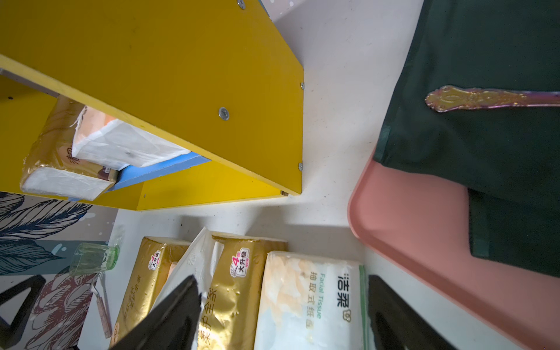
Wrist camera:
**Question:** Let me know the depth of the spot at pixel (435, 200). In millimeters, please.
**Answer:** 175 mm

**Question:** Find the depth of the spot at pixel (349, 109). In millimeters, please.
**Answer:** 253 mm

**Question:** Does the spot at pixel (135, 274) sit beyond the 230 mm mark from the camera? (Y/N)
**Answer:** Y

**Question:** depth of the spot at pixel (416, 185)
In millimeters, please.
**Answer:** 186 mm

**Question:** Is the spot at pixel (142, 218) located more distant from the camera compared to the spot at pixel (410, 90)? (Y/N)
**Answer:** Y

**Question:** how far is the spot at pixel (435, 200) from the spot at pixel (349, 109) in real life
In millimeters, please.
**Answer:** 136 mm

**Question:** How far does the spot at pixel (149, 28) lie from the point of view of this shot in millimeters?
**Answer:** 124 mm

